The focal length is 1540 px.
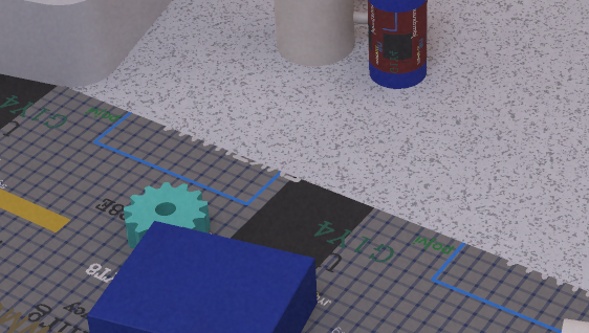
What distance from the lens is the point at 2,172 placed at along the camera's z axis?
117.0cm

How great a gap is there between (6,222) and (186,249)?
0.550 ft

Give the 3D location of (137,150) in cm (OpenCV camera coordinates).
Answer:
(-12.0, -1.2, 118.3)

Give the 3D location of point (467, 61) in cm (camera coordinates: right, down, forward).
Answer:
(14.2, -8.6, 125.7)

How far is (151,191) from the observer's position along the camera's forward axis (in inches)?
43.56

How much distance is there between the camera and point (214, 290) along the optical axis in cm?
99.5

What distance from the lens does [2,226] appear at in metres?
1.120

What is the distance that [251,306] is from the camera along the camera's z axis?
3.222 feet

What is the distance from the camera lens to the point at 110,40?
1.250 metres

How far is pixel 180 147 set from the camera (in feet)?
3.884

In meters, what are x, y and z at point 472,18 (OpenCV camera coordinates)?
(0.151, -0.126, 1.306)

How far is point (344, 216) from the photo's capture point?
111.1 centimetres

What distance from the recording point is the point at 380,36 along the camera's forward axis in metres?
1.205
